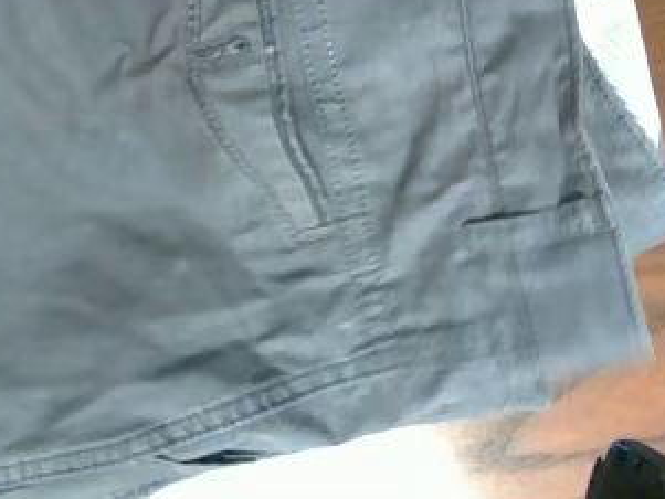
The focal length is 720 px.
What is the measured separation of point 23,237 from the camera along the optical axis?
26.0 centimetres

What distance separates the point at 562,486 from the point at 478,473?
0.133 ft

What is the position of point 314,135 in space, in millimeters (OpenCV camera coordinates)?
(-7, -43, 271)

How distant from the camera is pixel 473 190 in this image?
0.942 ft

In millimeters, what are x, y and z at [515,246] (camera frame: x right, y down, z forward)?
(72, -2, 293)

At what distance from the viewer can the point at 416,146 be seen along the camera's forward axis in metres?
0.28

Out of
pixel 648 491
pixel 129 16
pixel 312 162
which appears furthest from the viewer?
pixel 312 162

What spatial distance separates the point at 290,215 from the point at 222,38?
0.07 m

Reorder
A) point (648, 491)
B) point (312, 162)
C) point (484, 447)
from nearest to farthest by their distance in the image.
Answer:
point (648, 491)
point (312, 162)
point (484, 447)

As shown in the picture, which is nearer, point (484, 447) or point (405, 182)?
point (405, 182)

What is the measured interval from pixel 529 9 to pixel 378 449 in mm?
190

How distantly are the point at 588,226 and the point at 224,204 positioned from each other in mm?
145

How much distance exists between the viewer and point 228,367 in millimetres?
285

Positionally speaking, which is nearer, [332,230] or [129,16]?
[129,16]

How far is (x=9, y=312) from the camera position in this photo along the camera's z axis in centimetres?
26.5

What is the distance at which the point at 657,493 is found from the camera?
0.279 ft

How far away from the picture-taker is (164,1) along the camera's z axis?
0.25 metres

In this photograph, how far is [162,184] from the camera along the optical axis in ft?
0.87

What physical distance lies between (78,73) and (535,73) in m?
0.17

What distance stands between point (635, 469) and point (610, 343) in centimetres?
23.2

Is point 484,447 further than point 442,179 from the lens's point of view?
Yes

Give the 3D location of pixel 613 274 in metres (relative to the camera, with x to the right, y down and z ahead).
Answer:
(0.112, 0.010, 0.302)

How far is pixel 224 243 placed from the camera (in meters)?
0.28
